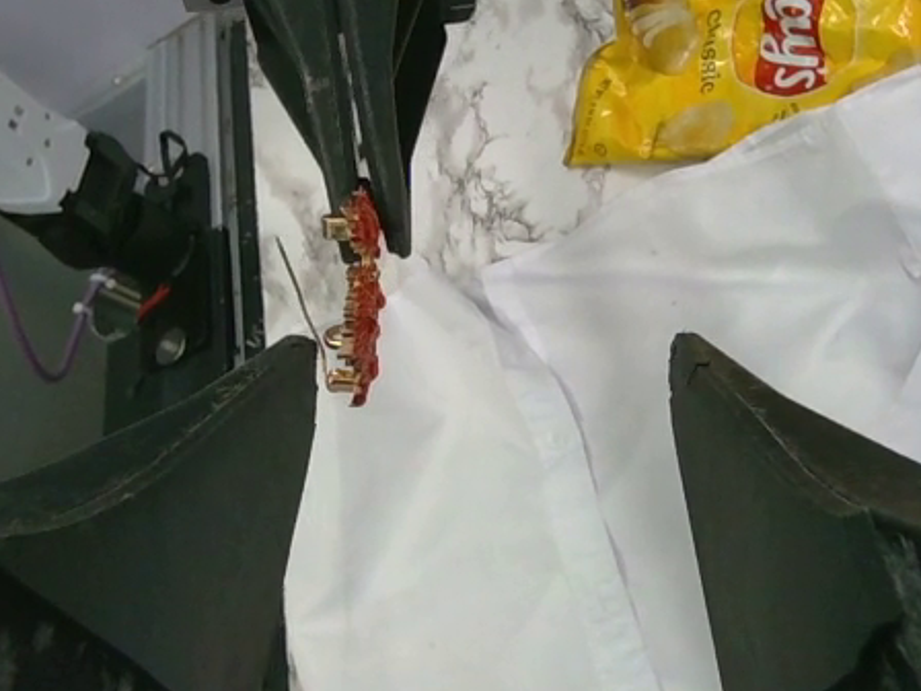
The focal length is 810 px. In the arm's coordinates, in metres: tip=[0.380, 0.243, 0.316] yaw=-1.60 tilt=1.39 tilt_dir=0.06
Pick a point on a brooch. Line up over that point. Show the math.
Brooch: pixel (358, 305)
Going straight down, the gripper lands at: (767, 551)
Gap right in the image ≈ -0.026 m
Gap up in the image ≈ 0.012 m
Image right, in the arm's axes = (cos(yaw), sin(yaw)) = (cos(-1.60), sin(-1.60)) = (-0.029, -1.000)
Image up, in the arm's axes = (-sin(yaw), cos(yaw)) = (1.000, -0.029)
Move = gap right · image right + gap up · image up = -0.026 · (-0.029, -1.000) + 0.012 · (1.000, -0.029) = (0.013, 0.026) m
New position = tip + move = (0.380, 0.243) + (0.013, 0.026) = (0.393, 0.269) m
Length of the move = √(0.013² + 0.026²) = 0.029 m
Already lined up (within 0.02 m)? 0.029 ≥ 0.02, so no
